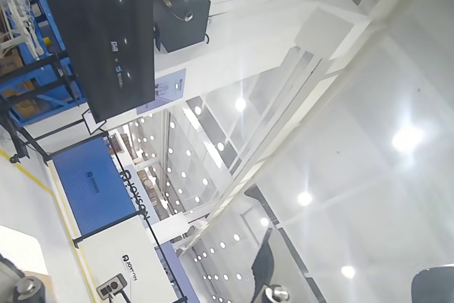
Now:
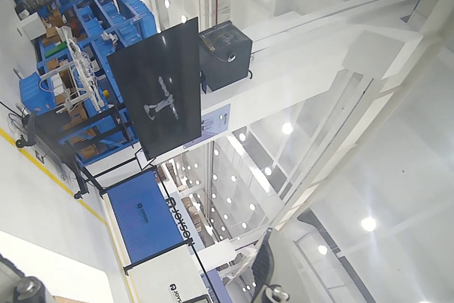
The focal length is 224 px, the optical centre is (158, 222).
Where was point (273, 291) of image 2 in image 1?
on the gripper
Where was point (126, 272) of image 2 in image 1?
[76, 244]
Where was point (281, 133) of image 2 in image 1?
[234, 109]
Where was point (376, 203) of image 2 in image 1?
[312, 179]
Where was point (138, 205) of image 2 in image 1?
[88, 173]
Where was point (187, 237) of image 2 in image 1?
[141, 209]
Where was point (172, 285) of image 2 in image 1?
[125, 256]
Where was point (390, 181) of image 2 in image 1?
[326, 159]
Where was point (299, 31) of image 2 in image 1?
[257, 0]
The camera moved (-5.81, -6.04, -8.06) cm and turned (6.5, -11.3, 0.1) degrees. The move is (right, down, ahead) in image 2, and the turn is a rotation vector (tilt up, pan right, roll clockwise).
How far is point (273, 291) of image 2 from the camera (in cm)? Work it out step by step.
In image 1: it moves with the camera, so can't triangulate
Depth by eye ≈ 8.1 cm
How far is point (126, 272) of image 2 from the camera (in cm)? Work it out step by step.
In image 1: (76, 244)
Lens distortion: small
Corrected for the turn = (76, 244) rotated by (-6.5, 11.3, -0.1) degrees = (122, 268)
Disparity in x = 122 − 126 = -4 px, too small to triangulate
Depth by eye ≈ 344.9 cm
